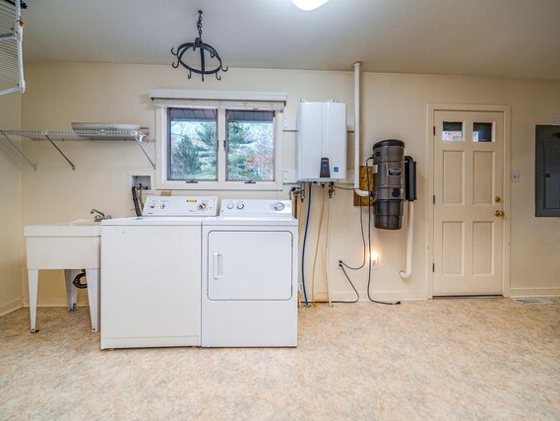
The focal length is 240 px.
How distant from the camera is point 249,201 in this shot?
2303 millimetres

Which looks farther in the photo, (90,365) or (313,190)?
(313,190)

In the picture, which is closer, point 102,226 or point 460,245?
point 102,226

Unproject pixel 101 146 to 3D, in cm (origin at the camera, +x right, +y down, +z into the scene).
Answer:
(-181, -65, 241)

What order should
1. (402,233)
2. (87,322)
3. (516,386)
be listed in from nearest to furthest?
(516,386) → (87,322) → (402,233)

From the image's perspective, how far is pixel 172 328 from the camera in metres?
1.69

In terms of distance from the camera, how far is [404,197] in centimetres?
241

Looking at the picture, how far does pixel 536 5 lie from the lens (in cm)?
169

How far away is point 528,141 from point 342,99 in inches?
86.4

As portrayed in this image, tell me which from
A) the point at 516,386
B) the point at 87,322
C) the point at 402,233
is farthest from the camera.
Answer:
the point at 402,233

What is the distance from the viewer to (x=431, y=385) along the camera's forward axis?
137 cm

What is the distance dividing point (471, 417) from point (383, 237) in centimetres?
158

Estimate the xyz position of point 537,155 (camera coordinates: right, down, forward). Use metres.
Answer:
(2.91, -0.62, 2.67)

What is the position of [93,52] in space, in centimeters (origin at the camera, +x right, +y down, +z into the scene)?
(-177, -149, 224)

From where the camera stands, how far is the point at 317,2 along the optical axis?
1401 mm

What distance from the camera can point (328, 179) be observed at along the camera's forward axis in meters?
2.22

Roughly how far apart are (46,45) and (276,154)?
2.27 meters

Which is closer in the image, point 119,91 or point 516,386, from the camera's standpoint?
point 516,386

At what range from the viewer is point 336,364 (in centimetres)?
154

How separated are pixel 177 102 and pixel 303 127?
1309 mm

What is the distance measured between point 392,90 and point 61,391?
141 inches

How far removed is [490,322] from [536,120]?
7.69 ft

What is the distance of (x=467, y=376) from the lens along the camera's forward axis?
1.45 m
